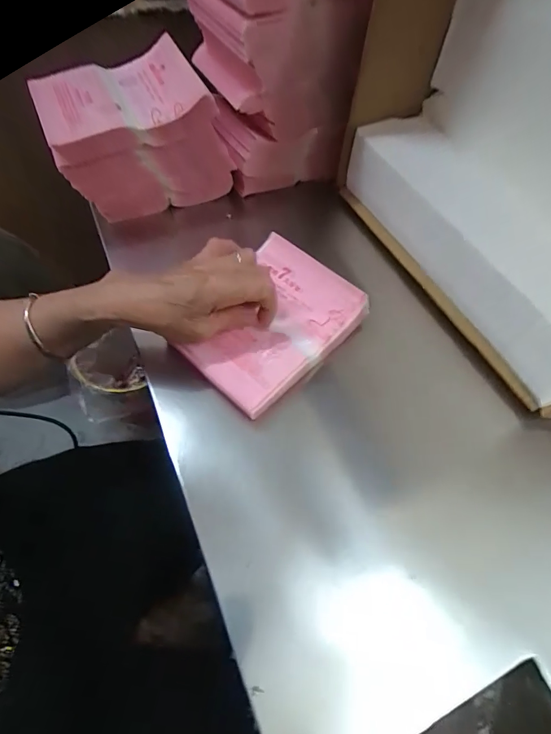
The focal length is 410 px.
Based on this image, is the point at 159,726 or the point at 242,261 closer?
the point at 242,261

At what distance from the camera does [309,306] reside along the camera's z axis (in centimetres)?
41.5

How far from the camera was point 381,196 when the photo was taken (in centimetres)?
45.4

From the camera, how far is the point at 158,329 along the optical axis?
0.346 m

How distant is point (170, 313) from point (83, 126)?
0.693 feet

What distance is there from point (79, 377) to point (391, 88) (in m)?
0.757

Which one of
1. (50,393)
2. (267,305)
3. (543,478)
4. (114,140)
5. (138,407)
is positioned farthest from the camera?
(50,393)

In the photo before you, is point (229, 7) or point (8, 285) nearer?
point (229, 7)

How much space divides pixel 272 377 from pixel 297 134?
0.346 m

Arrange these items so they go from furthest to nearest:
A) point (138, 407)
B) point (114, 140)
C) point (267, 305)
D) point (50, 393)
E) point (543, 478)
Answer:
1. point (50, 393)
2. point (138, 407)
3. point (543, 478)
4. point (114, 140)
5. point (267, 305)

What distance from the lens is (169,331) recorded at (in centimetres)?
34.2

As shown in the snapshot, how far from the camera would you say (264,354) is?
0.378 meters

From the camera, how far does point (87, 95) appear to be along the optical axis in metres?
0.408

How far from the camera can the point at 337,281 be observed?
1.345 ft

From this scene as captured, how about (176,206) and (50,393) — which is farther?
(50,393)

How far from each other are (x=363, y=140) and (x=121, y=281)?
12.43 inches

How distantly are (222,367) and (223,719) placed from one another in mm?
368

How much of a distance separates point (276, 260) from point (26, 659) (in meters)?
0.481

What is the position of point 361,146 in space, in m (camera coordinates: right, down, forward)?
(0.097, -0.250, 0.472)

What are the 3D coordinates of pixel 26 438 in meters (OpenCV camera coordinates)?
(-0.628, 0.180, 1.048)

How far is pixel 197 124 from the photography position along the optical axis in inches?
16.29

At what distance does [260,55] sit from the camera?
38.6 cm

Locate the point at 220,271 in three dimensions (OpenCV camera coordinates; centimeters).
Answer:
(-4.5, -7.8, 34.2)
